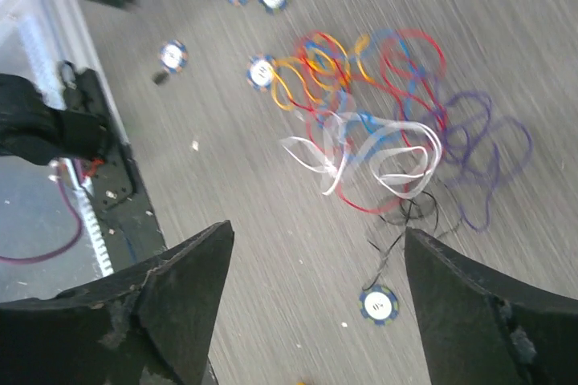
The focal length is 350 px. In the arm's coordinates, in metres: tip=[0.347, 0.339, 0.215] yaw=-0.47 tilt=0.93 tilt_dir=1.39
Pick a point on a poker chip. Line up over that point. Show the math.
Poker chip: at (377, 298)
Going straight down, the gripper lands at: (394, 210)
Gap right in the picture ≈ -0.016 m
Gap up in the picture ≈ -0.090 m
Picture right, in the arm's axes = (cos(yaw), sin(yaw)) = (cos(-0.47), sin(-0.47)) = (0.892, -0.453)
Picture up, in the arm's axes = (-sin(yaw), cos(yaw)) = (0.453, 0.892)
Move = gap right × picture right + gap up × picture up = -0.016 × (0.892, -0.453) + (-0.090) × (0.453, 0.892) = (-0.055, -0.073) m
Goal = tip + move = (0.347, 0.339) + (-0.055, -0.073) = (0.292, 0.266) m
Length of the move = √((-0.055)² + (-0.073)²) = 0.091 m
Lined up to begin with (within 0.02 m)? 0.091 ≥ 0.02, so no
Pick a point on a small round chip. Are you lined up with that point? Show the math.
Small round chip: at (173, 51)
Going straight down, the gripper lands at: (394, 210)
Gap right in the picture ≈ -0.280 m
Gap up in the picture ≈ 0.194 m
Picture right, in the arm's axes = (cos(yaw), sin(yaw)) = (cos(-0.47), sin(-0.47)) = (0.892, -0.453)
Picture up, in the arm's axes = (-sin(yaw), cos(yaw)) = (0.453, 0.892)
Move = gap right × picture right + gap up × picture up = -0.280 × (0.892, -0.453) + 0.194 × (0.453, 0.892) = (-0.162, 0.300) m
Goal = tip + move = (0.347, 0.339) + (-0.162, 0.300) = (0.185, 0.639) m
Length of the move = √((-0.162)² + 0.300²) = 0.341 m
Lined up (within 0.02 m)? 0.341 ≥ 0.02, so no
